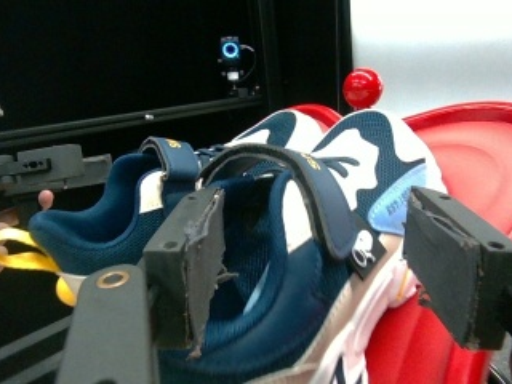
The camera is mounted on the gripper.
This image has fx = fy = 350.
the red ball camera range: 11 inches
